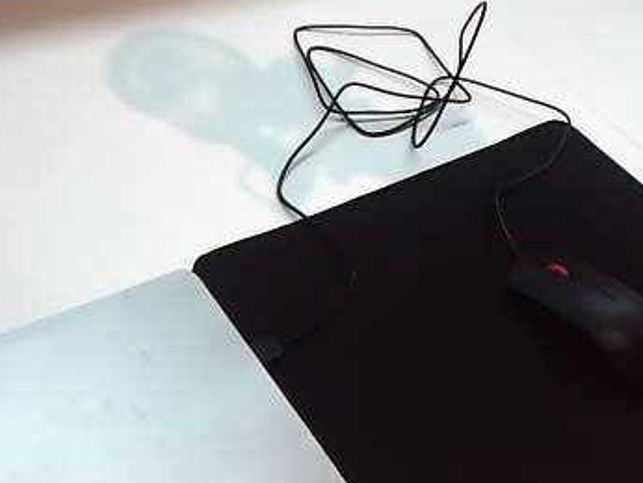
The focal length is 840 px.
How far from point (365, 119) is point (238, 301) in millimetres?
217

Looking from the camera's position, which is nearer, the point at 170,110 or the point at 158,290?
the point at 158,290

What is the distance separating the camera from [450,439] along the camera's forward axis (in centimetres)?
46.0

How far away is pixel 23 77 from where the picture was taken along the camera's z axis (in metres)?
0.592

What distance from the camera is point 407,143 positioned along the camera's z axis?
638 mm

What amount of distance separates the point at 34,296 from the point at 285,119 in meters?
0.238

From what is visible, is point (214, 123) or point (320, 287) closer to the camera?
point (320, 287)

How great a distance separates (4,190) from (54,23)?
18.3cm

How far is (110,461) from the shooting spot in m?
0.396

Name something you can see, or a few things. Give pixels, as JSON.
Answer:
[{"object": "tangled cable", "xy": [383, 91]}]

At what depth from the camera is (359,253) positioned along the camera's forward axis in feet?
1.778

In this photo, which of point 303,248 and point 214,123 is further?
point 214,123

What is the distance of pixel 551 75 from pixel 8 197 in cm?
47.3

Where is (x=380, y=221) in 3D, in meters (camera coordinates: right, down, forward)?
(0.039, -0.013, 0.567)

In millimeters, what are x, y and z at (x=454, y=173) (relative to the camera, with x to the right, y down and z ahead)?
(98, -50, 620)

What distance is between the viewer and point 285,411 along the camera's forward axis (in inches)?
17.14

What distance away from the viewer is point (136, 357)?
0.437 metres

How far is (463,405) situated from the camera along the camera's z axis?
1.569ft
